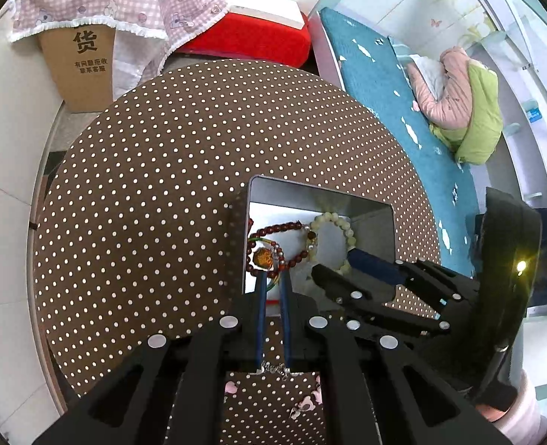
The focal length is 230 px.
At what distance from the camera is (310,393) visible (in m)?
0.205

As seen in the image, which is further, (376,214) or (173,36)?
(173,36)

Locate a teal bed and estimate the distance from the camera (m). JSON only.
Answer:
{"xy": [384, 102], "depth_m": 0.828}

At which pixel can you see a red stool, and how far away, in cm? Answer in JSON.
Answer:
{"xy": [249, 42], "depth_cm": 88.1}

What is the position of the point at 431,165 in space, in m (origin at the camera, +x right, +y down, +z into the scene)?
(0.762, -0.270, 0.889)

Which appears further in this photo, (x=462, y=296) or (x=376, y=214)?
(x=376, y=214)

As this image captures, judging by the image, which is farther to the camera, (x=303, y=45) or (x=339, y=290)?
(x=303, y=45)

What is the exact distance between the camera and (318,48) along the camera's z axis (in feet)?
2.988

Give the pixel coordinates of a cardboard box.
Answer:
(81, 68)

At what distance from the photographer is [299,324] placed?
0.265ft

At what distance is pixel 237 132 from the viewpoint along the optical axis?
0.229m

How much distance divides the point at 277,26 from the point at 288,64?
277 mm

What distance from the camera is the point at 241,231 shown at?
0.155 m

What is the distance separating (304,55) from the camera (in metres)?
1.001

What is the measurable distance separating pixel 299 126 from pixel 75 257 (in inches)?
11.06

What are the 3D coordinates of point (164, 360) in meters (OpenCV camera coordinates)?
(-0.034, 0.043, 0.057)

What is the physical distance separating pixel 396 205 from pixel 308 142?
0.162 m

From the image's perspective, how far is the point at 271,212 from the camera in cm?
22.4

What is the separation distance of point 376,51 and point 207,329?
1469 mm

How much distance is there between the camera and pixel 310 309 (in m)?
0.090
